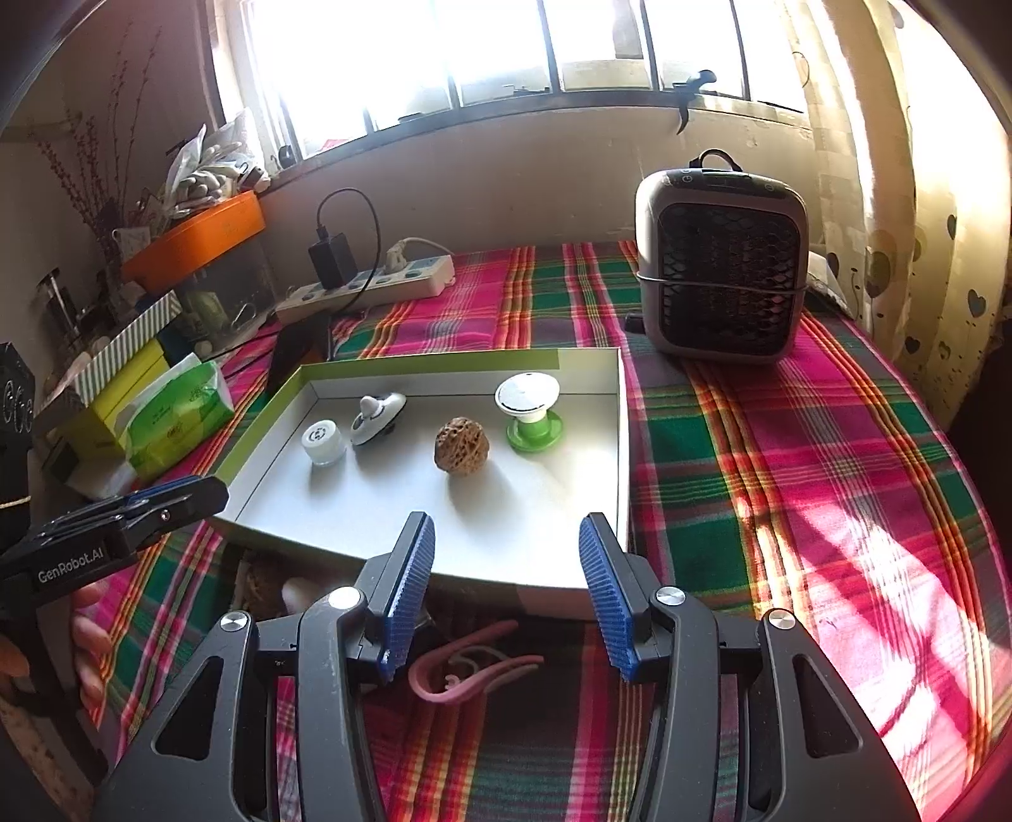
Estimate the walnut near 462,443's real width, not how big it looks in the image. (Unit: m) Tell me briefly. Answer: Measured across, the walnut near 462,443 comes to 0.029 m.
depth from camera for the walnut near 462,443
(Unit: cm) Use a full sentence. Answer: From where the picture was taken, the walnut near 462,443 is about 20.0 cm away.
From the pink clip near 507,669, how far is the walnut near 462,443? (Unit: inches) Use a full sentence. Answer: As the crow flies, the pink clip near 507,669 to the walnut near 462,443 is 4.5 in.
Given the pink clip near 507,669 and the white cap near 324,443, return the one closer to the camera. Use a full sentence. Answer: Of the white cap near 324,443 and the pink clip near 507,669, the one nearer the lens is the pink clip.
